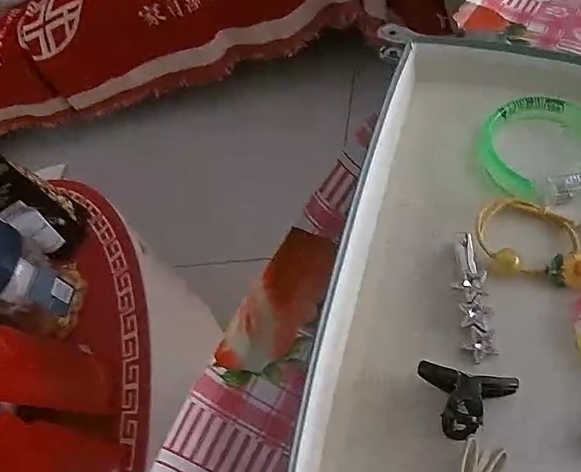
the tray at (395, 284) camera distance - 22.6 cm
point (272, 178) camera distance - 102.4 cm
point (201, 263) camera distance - 97.9 cm
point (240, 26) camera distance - 101.4 cm
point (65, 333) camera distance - 53.8 cm
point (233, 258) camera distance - 95.9 cm
